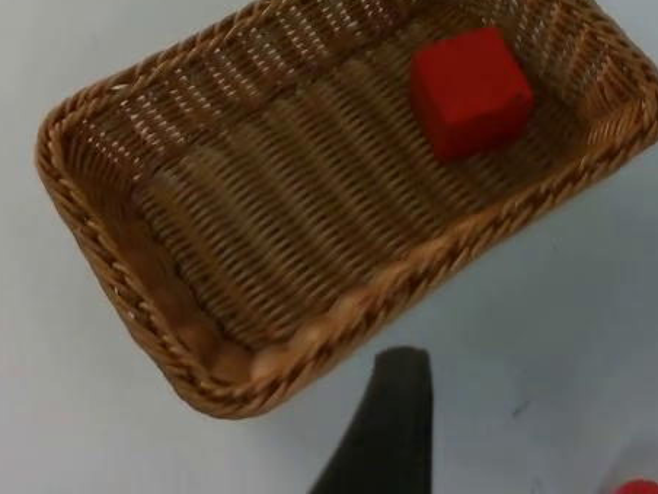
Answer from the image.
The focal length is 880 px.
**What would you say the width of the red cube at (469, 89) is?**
2.5 inches

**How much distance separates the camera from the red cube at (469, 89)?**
18.6 inches

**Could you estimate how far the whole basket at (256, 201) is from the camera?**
19.7 inches

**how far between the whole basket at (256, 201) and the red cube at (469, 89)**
5.3 inches

